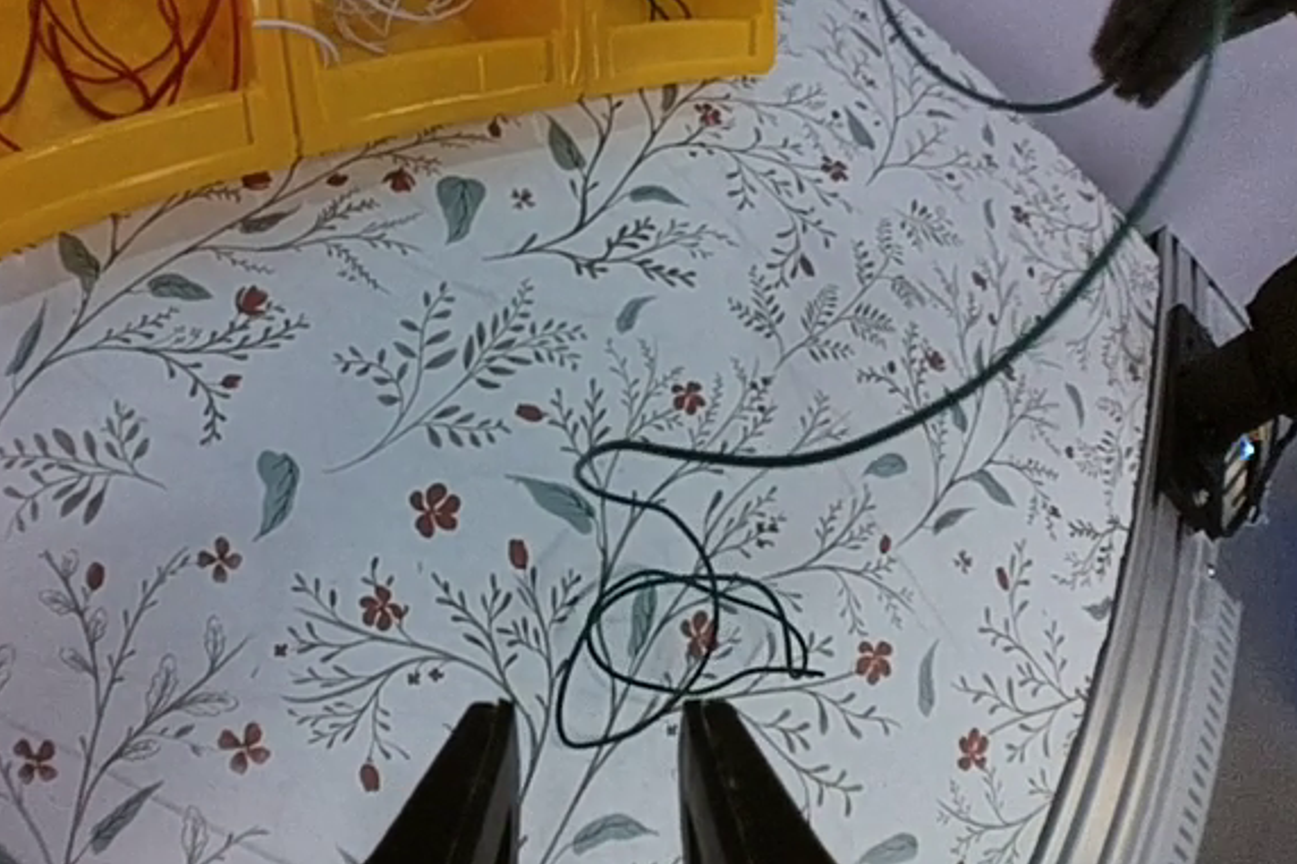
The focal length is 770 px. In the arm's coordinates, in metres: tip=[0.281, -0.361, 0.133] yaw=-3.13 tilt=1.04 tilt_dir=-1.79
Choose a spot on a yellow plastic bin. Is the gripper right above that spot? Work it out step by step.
Yellow plastic bin: at (506, 55)
Going straight down, the gripper lands at: (436, 744)
Error right in the picture ≈ -0.006 m (as if seen from straight overhead; perspective puts the point's pixel right of the landing spot)
Error up in the picture ≈ 0.235 m
Picture right, in the arm's axes = (cos(yaw), sin(yaw)) = (cos(-3.13), sin(-3.13)) = (-1.000, -0.012)
Picture up, in the arm's axes = (-sin(yaw), cos(yaw)) = (0.012, -1.000)
Move = error right * picture right + error up * picture up = -0.006 * (-1.000, -0.012) + 0.235 * (0.012, -1.000) = (0.009, -0.235) m
Goal = tip + move = (0.281, -0.361) + (0.009, -0.235) = (0.290, -0.596) m
Length of the move = sqrt(0.009^2 + (-0.235)^2) = 0.235 m
Lined up (within 0.02 m)? 0.235 >= 0.02, so no
